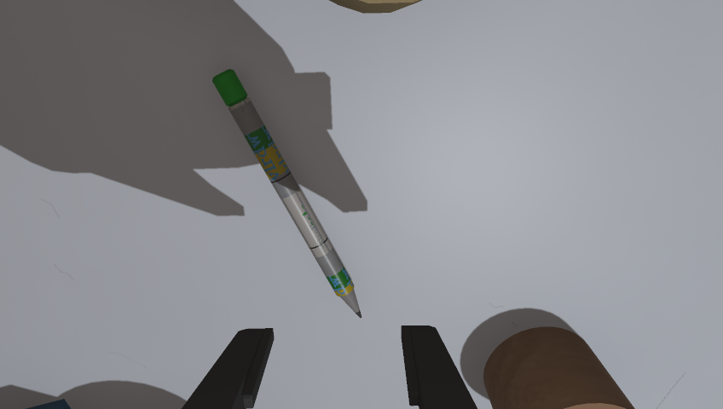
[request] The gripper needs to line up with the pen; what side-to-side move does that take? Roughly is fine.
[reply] Maybe 22 millimetres left.
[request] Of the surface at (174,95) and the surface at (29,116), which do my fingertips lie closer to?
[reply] It's the surface at (174,95) that's closer.
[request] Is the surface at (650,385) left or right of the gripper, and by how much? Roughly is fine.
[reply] That's 145 millimetres right.
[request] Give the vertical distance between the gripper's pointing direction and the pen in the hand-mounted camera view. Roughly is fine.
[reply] Around 30 millimetres up, I think.
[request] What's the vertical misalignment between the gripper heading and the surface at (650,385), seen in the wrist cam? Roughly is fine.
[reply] That's 75 millimetres down, gripper frame.
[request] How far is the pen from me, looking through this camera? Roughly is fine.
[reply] The camera is 168 millimetres from the pen.
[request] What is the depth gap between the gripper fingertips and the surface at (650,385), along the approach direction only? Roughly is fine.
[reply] Roughly 62 millimetres ahead of the tips.
